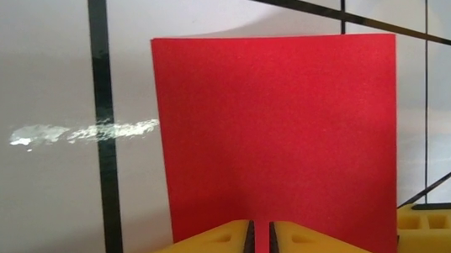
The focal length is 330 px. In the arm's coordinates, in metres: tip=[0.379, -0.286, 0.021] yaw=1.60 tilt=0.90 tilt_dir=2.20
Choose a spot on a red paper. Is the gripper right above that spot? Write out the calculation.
Red paper: at (278, 125)
Spot straight below the gripper: (236, 226)
Error right in the picture ≈ 0.013 m
Error up in the picture ≈ 0.031 m
Picture right, in the arm's axes = (cos(yaw), sin(yaw)) = (cos(1.60), sin(1.60)) = (-0.029, 1.000)
Picture up, in the arm's axes = (-sin(yaw), cos(yaw)) = (-1.000, -0.029)
Move = error right × picture right + error up × picture up = 0.013 × (-0.029, 1.000) + 0.031 × (-1.000, -0.029) = (-0.031, 0.012) m
Goal = tip + move = (0.379, -0.286) + (-0.031, 0.012) = (0.348, -0.274) m
Distance to move = √((-0.031)² + 0.012²) = 0.033 m
Lined up (within 0.02 m)? 0.033 ≥ 0.02, so no
